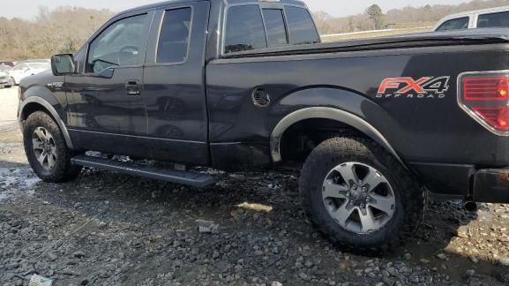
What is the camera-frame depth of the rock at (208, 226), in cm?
385.4
